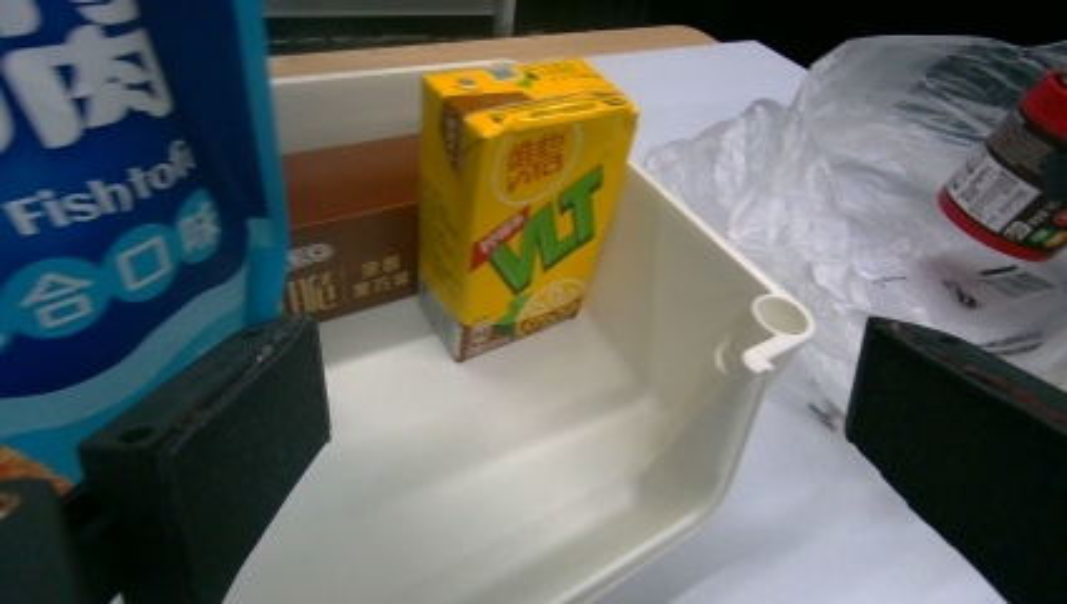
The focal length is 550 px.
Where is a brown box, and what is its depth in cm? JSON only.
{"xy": [353, 227], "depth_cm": 20.8}
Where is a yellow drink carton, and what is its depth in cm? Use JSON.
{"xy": [522, 207], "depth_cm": 18.8}
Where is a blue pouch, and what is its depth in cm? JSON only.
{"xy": [111, 190], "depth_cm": 10.3}
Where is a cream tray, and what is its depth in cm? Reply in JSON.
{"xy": [705, 406], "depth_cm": 16.8}
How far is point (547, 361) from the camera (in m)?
0.239
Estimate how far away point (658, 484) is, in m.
0.193
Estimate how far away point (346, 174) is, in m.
0.222
